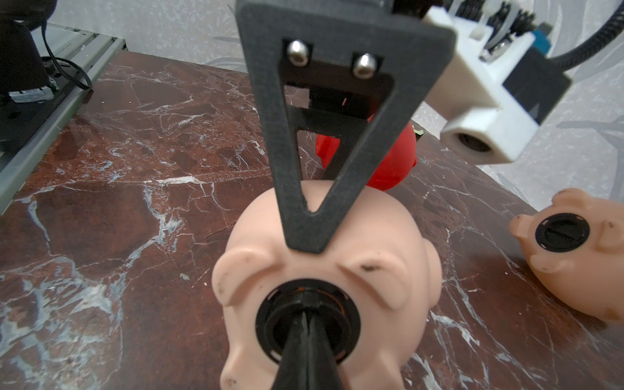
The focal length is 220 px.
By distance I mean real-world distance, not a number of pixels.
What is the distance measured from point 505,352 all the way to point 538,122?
186mm

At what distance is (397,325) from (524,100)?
0.375 feet

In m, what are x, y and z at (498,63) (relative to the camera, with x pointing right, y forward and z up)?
(0.091, 0.102, 0.058)

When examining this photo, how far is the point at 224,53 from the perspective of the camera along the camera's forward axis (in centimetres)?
55.6

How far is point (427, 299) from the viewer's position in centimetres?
9.3

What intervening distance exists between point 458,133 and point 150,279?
21.3cm

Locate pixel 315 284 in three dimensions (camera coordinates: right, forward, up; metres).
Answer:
(0.004, 0.084, -0.031)

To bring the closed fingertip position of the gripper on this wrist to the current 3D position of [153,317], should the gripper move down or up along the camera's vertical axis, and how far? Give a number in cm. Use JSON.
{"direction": "down", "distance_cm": 2.1}

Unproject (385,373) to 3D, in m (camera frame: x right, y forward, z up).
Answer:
(0.032, 0.087, -0.065)

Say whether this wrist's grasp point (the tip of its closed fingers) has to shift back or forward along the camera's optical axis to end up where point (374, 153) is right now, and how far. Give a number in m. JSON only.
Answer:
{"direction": "back", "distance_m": 0.022}

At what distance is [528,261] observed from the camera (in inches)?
10.11

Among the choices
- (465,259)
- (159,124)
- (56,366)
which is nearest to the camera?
(56,366)

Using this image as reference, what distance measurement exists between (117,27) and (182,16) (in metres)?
0.133

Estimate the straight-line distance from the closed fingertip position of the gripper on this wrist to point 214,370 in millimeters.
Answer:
77

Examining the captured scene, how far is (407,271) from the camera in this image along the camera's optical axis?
76 mm

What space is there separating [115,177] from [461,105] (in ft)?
0.921

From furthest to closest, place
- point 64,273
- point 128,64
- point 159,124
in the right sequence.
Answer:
1. point 128,64
2. point 159,124
3. point 64,273

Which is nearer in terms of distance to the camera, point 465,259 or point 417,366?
point 417,366

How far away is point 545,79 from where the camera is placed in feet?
0.338

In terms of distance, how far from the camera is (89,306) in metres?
0.134

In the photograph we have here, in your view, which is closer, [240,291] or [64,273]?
[240,291]

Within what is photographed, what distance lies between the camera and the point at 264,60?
6.5cm

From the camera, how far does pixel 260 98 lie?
70mm

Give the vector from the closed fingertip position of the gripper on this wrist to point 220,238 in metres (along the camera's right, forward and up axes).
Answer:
(-0.074, 0.097, 0.017)

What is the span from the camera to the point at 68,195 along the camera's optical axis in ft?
0.596

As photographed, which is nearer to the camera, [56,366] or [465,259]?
[56,366]

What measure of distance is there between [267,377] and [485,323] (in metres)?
0.216
